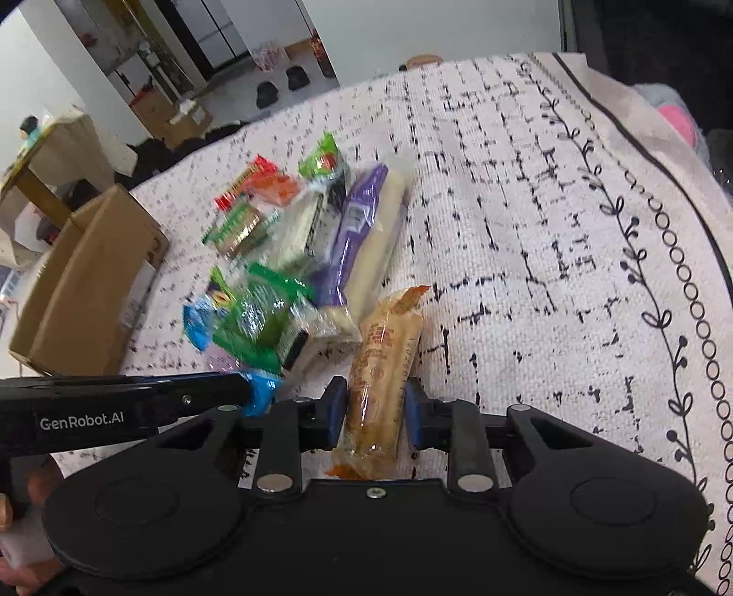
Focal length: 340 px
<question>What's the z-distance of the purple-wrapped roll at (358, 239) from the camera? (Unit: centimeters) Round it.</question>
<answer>20 centimeters</answer>
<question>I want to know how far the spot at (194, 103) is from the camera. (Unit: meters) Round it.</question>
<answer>1.57 meters</answer>
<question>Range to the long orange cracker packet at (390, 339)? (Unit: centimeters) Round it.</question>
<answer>14 centimeters</answer>
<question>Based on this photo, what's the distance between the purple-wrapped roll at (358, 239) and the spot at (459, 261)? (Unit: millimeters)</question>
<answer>62 millimeters</answer>
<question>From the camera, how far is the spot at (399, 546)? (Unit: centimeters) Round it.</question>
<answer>4 centimeters</answer>
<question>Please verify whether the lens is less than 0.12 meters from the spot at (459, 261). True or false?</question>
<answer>False</answer>
